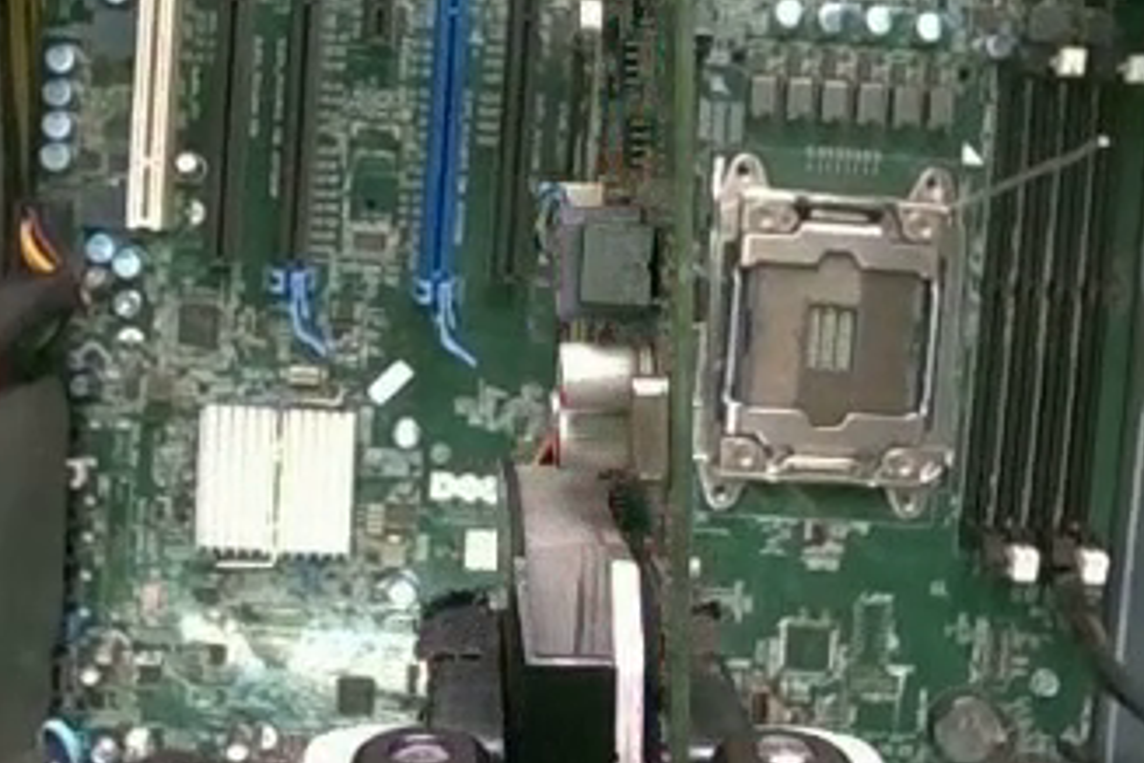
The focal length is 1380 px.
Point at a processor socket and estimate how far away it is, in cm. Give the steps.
Pixel: (834, 299)
Opposite edges: (825, 481), (836, 198)
Apparent span = √((836 − 825)² + (481 − 198)²) = 283 px
True span ≈ 8.2 cm
Depth = focal length × true span ÷ apparent span = 1380 × 8.2 ÷ 283 = 40.0 cm
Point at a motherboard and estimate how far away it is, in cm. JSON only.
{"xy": [330, 117], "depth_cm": 39.5}
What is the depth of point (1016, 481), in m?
0.404
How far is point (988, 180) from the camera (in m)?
0.402
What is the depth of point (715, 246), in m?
0.398
